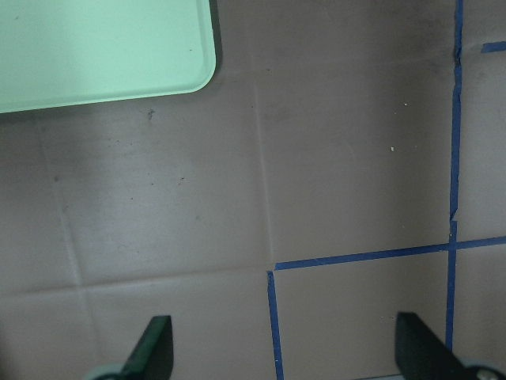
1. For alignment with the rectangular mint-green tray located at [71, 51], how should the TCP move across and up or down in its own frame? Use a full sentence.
Before approaching the rectangular mint-green tray, the arm must first move 21.1 centimetres to the left and 18.2 centimetres up.
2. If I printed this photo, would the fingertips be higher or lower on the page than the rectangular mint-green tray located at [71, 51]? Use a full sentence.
The fingertips are lower in the photo.
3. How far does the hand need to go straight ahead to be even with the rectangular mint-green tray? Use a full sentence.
For the fingertips to be even with the rectangular mint-green tray, the arm must advance 25.0 centimetres.
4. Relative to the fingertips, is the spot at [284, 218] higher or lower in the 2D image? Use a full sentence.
In the 2D image, the spot at [284, 218] appears higher than the fingertips.
